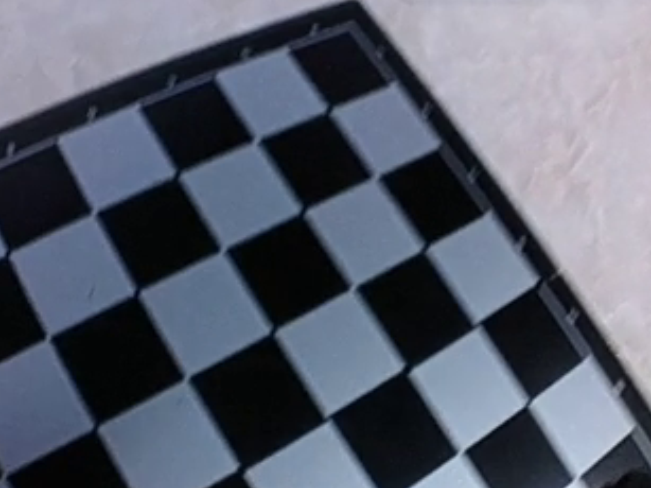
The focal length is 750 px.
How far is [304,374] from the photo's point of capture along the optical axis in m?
0.233

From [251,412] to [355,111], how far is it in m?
0.121

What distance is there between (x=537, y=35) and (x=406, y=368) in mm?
193

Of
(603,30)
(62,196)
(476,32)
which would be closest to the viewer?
(62,196)

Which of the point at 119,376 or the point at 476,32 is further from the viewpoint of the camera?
the point at 476,32

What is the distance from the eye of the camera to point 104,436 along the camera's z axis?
0.210 meters

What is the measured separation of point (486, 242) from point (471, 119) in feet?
0.226

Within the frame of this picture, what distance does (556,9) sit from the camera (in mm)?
360

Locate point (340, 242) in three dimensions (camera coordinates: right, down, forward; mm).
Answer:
(5, 0, 255)

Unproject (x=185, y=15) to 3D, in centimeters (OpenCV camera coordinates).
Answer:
(-5.9, -9.6, 30.3)

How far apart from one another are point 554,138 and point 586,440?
0.137 m

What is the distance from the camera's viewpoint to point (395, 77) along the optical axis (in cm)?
29.2

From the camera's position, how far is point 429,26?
1.087ft

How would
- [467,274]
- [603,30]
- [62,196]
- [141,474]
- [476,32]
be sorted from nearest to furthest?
[141,474] → [62,196] → [467,274] → [476,32] → [603,30]

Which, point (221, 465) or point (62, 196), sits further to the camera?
point (62, 196)

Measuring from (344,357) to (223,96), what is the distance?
105mm

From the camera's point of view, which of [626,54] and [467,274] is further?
[626,54]

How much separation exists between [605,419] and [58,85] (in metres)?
0.240

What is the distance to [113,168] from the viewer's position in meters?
0.247

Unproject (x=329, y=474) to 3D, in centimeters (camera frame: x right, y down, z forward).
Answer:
(0.1, 7.0, 22.1)

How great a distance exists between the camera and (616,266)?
0.299 m

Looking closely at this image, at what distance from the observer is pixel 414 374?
241mm

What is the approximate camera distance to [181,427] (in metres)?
0.217
